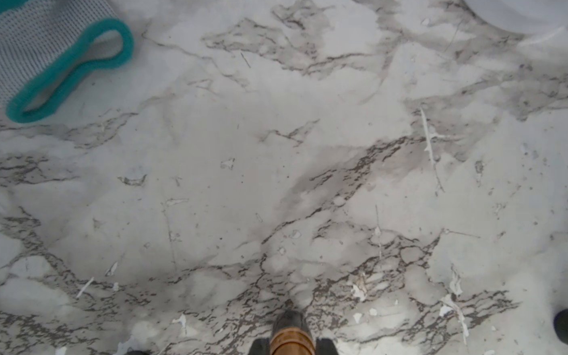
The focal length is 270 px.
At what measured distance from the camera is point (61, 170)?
13.9 centimetres

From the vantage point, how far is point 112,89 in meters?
0.147

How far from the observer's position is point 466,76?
0.161 m

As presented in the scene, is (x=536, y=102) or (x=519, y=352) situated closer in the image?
(x=519, y=352)

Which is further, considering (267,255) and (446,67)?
(446,67)

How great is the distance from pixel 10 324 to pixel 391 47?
239 mm

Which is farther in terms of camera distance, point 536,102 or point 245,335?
point 536,102

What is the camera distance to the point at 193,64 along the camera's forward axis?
5.98 inches

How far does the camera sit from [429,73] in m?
0.160

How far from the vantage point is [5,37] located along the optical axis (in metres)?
0.143

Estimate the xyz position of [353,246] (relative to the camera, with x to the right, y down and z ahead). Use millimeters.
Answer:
(38, 35, 143)

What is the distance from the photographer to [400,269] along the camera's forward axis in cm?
14.3

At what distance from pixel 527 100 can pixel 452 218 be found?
8.3 centimetres

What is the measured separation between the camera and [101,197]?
13.8 cm

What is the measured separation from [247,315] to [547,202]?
18.0cm

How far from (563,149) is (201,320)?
8.84 inches

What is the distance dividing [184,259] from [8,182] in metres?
0.094

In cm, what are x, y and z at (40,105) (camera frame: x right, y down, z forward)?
(-12.2, -3.3, 14.0)

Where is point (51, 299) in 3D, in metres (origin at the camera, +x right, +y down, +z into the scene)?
(-0.113, 0.056, 0.130)

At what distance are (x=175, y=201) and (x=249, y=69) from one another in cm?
7.8

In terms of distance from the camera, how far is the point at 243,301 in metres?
0.135
